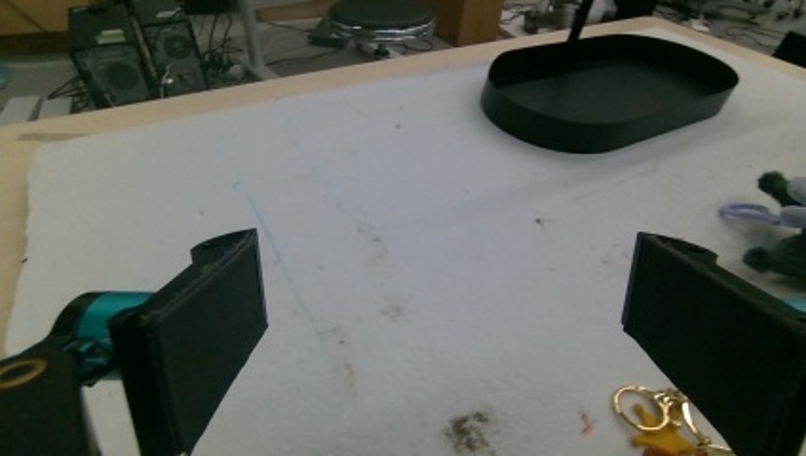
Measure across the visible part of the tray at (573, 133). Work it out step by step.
True size ≈ 24.5 cm
Edges: (483, 94), (729, 94)
Apparent size = 729 - 483 = 246 px
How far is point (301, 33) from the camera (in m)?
2.26
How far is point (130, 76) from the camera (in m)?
1.20
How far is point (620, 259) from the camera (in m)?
0.27
